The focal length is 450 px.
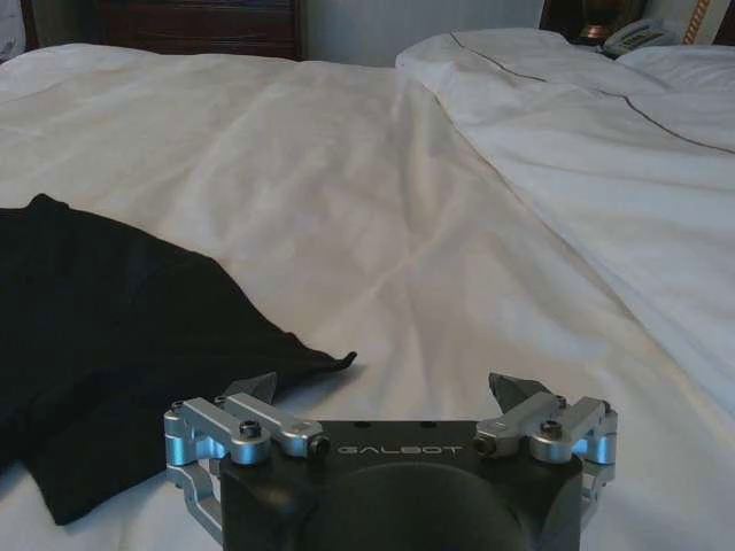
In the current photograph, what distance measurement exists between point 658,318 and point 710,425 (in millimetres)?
81

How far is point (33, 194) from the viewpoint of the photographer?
479 mm

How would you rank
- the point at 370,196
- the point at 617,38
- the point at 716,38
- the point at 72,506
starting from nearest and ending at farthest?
the point at 72,506
the point at 370,196
the point at 716,38
the point at 617,38

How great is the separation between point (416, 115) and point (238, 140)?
314 mm

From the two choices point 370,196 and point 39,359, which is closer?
point 39,359

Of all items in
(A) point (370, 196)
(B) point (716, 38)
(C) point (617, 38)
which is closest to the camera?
(A) point (370, 196)

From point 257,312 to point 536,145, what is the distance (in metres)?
0.371

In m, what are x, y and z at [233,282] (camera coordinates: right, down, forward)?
(-0.103, 0.003, 0.361)

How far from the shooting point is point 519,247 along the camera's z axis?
1.383 ft

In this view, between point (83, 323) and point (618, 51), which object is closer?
point (83, 323)

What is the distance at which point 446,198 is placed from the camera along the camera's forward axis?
508 mm

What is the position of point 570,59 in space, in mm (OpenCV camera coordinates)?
(381, -405, 817)

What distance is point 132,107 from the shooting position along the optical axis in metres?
0.760

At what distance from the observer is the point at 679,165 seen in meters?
0.385

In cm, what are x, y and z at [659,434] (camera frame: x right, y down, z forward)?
(17.2, 9.0, 25.8)

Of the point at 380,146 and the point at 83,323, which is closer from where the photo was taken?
the point at 83,323

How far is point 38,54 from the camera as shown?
44.90 inches

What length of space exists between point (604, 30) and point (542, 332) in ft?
6.683

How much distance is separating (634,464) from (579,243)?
0.714 feet

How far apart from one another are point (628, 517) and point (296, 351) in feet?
0.671

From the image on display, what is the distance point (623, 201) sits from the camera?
0.391 metres

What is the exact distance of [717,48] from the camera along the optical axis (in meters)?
1.199

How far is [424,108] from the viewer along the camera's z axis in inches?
31.40
